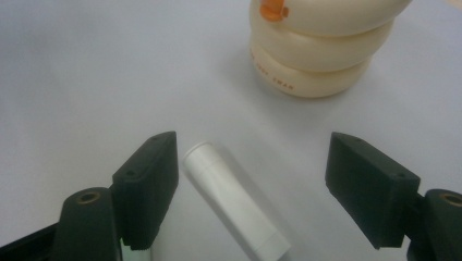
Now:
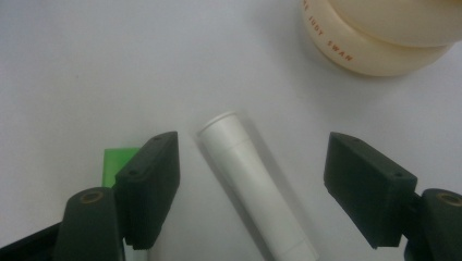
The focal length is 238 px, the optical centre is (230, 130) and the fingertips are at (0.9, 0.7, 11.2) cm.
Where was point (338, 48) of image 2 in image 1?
[281, 82]
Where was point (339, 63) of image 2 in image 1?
[287, 93]
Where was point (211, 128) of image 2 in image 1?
[191, 155]
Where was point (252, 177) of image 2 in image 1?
[226, 187]
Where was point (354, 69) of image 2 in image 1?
[299, 94]
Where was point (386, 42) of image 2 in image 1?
[311, 71]
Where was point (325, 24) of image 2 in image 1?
[268, 67]
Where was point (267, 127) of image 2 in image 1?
[239, 151]
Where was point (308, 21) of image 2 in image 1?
[257, 66]
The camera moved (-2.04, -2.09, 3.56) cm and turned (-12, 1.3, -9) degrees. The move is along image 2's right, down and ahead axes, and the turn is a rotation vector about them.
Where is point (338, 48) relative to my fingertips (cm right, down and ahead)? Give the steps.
Same point in image 1: (281, 82)
Lens distortion: small
Corrected for the turn = (281, 82) rotated by (12, -1.3, 9) degrees = (290, 37)
Disparity in x = 290 - 338 = -48 px
Pixels from centre = 290 - 230 = 60 px
Depth = (focal length * move right - pixels from centre * move ahead) / disparity = (238 * (-2.04) - 60 * 3.56) / (-48) = (-485.52 - 213.6) / (-48) = -699.12 / (-48) = 14.6 cm
Right of the camera = (x - centre x) * depth / focal length = (338 - 230) * 14.6 / 238 = 6.6 cm
Down from the camera = (y - centre y) * depth / focal length = (48 - 130) * 14.6 / 238 = -5.0 cm
Offset = (right, down, depth) - fingertips = (6.6, -5.0, 14.6) - (0.9, 0.7, 11.2) = (5.7, -5.7, 3.4) cm
Between the fingers? no
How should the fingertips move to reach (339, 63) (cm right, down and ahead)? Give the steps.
Same point in image 1: (287, 93)
Lens distortion: small
Corrected for the turn = (287, 93) rotated by (12, -1.3, 9) degrees = (294, 50)
Disparity in x = 294 - 339 = -45 px
Pixels from centre = 294 - 230 = 64 px
Depth = (focal length * move right - pixels from centre * move ahead) / disparity = (238 * (-2.04) - 64 * 3.56) / (-45) = (-485.52 - 227.84) / (-45) = -713.36 / (-45) = 15.9 cm
Right of the camera = (x - centre x) * depth / focal length = (339 - 230) * 15.9 / 238 = 7.3 cm
Down from the camera = (y - centre y) * depth / focal length = (63 - 130) * 15.9 / 238 = -4.5 cm
Offset = (right, down, depth) - fingertips = (7.3, -4.5, 15.9) - (0.9, 0.7, 11.2) = (6.4, -5.2, 4.7) cm
Between the fingers? no
